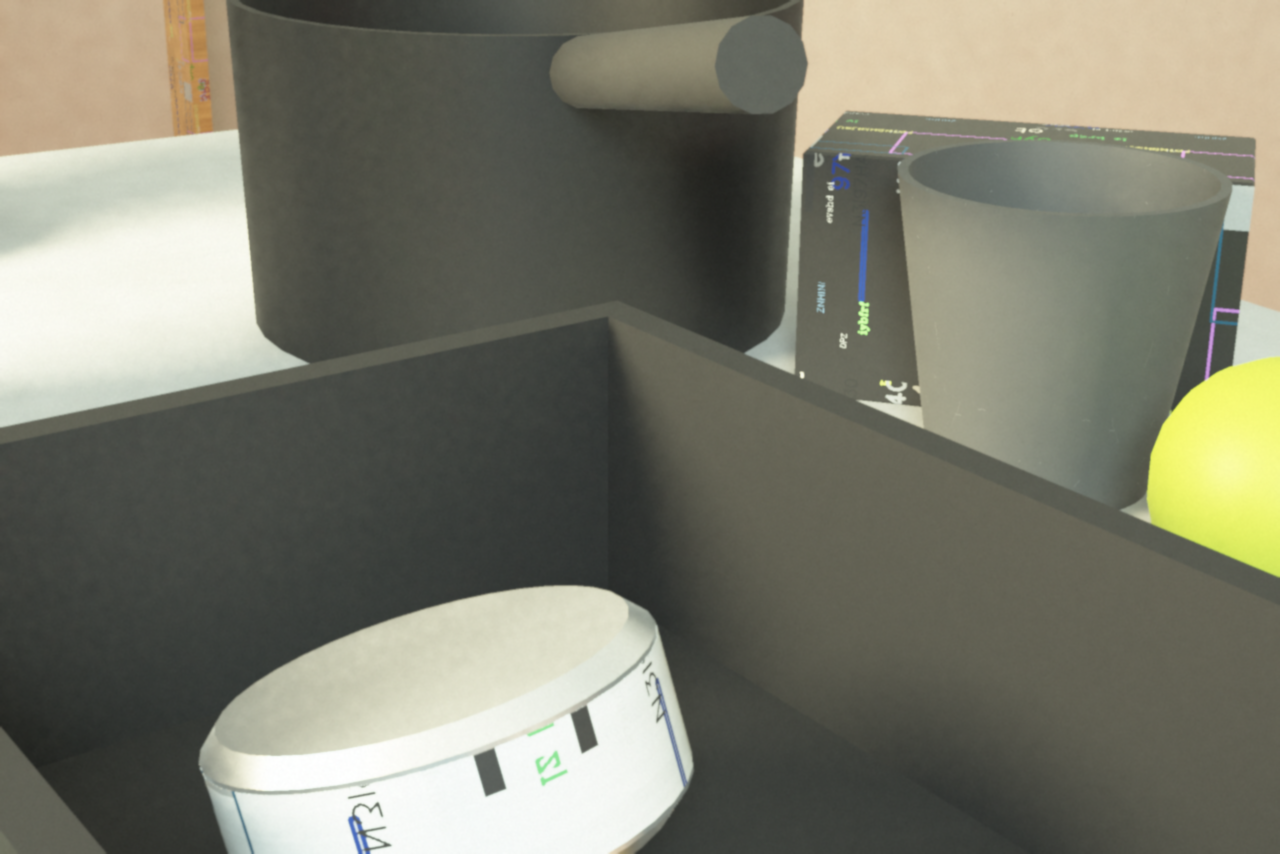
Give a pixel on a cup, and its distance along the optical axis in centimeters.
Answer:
[1057,300], 50.6 centimeters

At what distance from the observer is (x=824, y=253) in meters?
0.611

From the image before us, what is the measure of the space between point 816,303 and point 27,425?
29.3 cm

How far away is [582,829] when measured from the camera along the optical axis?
1.053 ft

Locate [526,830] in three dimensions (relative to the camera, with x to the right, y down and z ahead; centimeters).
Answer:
(-1.8, 6.6, 31.6)

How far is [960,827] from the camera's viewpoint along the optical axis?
386 millimetres

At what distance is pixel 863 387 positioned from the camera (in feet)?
2.042

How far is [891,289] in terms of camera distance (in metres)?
0.609

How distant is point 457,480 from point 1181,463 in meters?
0.170

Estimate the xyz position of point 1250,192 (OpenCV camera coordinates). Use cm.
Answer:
(17.8, -6.8, 56.7)

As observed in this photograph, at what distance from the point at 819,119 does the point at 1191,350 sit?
239.2 cm

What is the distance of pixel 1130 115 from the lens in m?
2.812

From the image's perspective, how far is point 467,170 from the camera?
60.3 centimetres

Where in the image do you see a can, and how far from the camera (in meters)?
(460, 735), 0.314 meters

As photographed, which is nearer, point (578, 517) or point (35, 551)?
point (35, 551)

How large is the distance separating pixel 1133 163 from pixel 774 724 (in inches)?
9.10

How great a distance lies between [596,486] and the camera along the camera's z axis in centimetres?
47.2

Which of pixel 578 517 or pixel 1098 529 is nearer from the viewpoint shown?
pixel 1098 529

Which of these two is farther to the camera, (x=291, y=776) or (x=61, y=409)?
(x=61, y=409)
